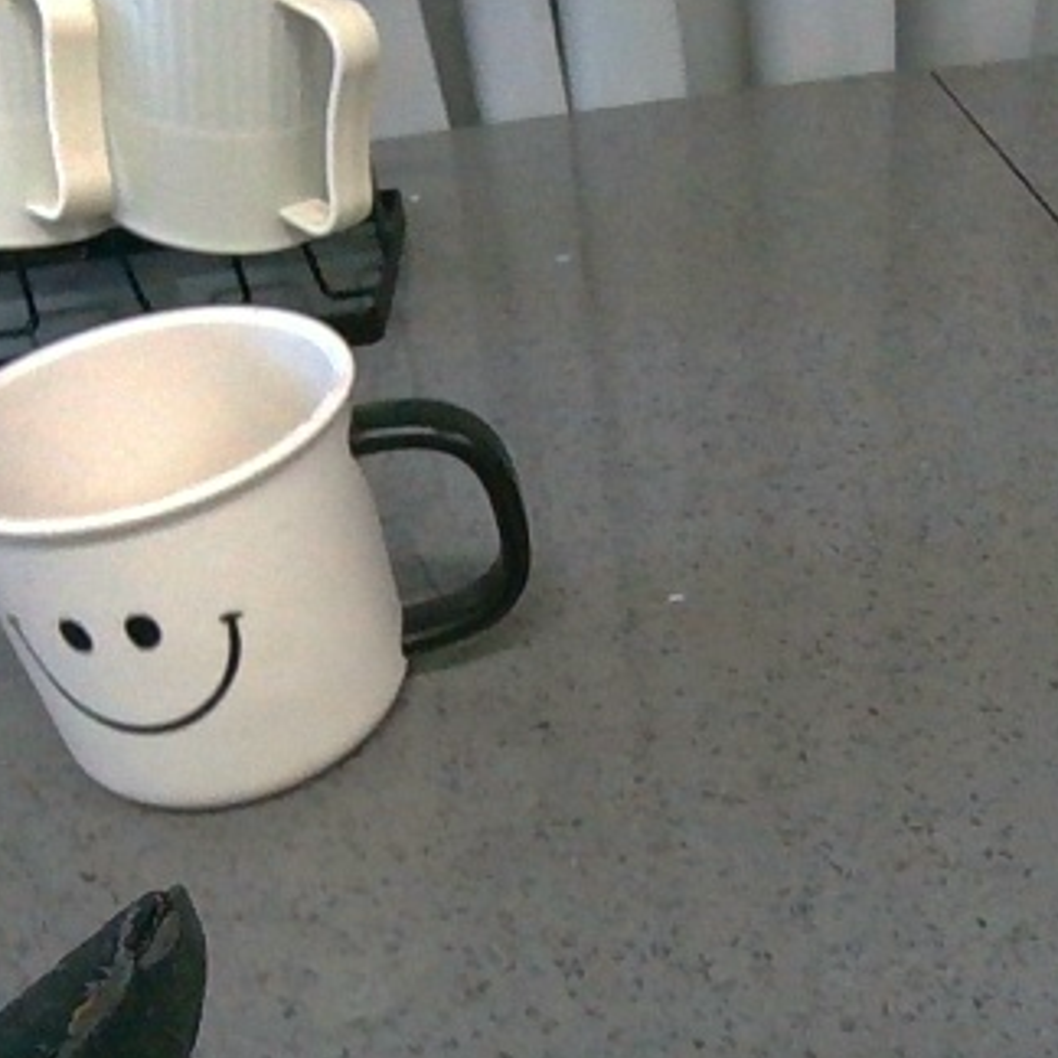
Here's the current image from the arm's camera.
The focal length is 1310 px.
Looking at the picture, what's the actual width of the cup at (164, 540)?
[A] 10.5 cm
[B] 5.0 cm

[A]

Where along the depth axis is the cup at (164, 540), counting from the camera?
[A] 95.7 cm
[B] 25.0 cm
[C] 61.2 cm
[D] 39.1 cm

[B]

